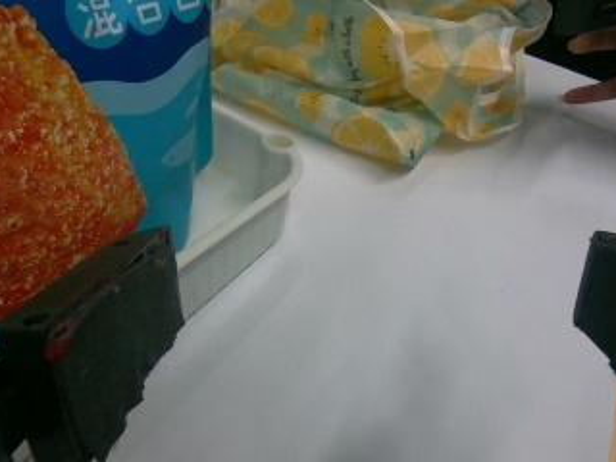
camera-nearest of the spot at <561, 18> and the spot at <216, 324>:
the spot at <216, 324>
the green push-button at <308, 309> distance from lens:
not found
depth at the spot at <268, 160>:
19.6 cm
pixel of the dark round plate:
dark round plate not found
